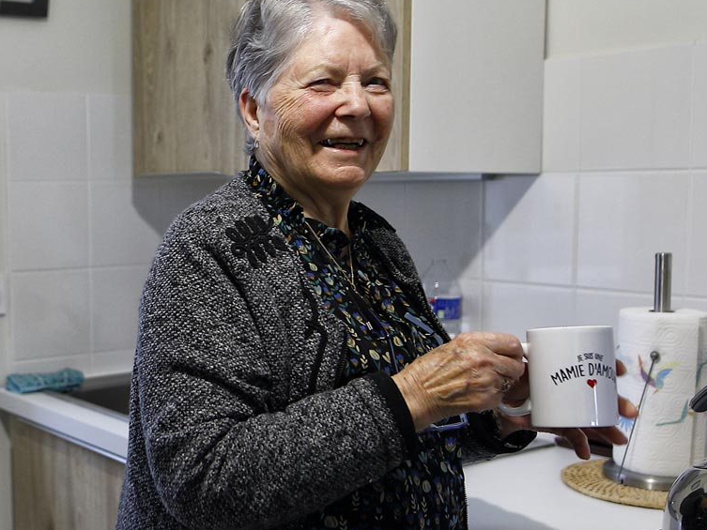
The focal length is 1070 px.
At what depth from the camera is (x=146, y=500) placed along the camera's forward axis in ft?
3.16

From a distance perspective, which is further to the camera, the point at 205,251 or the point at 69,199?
the point at 69,199

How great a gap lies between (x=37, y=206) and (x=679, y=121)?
1.14 metres

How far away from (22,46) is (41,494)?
86 cm

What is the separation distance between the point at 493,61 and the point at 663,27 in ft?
0.79

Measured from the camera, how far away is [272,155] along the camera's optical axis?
1.02 m

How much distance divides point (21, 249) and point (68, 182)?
163 mm

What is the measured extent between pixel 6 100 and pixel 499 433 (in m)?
1.27

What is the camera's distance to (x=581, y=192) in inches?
69.9

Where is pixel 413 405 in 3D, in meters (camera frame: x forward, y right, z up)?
(0.88, 0.05, -0.11)

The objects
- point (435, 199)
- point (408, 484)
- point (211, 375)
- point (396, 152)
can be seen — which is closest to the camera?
point (211, 375)

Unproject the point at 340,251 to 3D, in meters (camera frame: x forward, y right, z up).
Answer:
(1.07, -0.01, 0.01)

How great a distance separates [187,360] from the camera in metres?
0.86

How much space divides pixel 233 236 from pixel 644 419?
74 cm

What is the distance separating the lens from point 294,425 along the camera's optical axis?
33.3 inches

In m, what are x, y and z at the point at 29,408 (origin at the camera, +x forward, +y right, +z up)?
(1.88, -0.59, -0.26)

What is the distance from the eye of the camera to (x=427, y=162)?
64.7 inches

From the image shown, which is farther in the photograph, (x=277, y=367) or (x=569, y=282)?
(x=569, y=282)

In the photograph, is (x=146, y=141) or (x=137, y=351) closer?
(x=137, y=351)

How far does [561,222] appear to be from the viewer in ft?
5.92

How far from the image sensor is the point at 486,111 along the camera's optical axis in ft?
5.63

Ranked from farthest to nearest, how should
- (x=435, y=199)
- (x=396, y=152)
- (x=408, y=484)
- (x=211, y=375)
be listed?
(x=435, y=199), (x=396, y=152), (x=408, y=484), (x=211, y=375)

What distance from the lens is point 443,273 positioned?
1.98 metres
